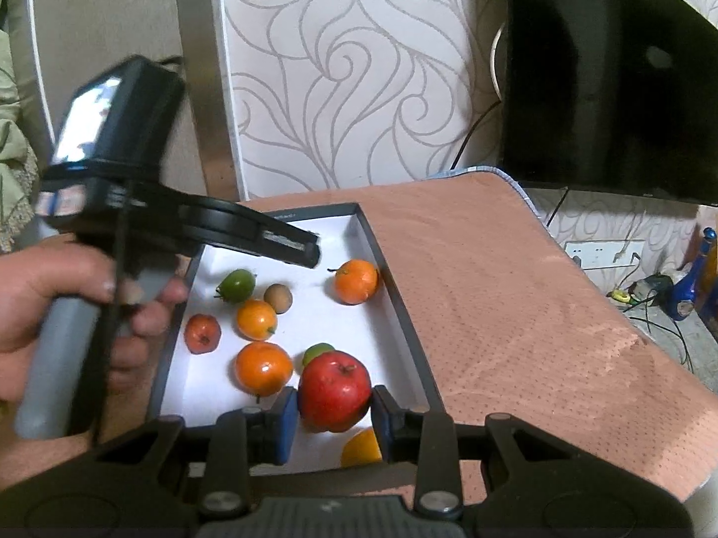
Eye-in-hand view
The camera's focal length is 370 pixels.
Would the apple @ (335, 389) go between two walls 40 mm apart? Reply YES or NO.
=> YES
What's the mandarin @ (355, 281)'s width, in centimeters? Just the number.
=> 4.0
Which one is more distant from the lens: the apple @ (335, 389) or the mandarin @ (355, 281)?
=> mandarin
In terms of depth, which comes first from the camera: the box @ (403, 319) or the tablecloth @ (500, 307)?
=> box
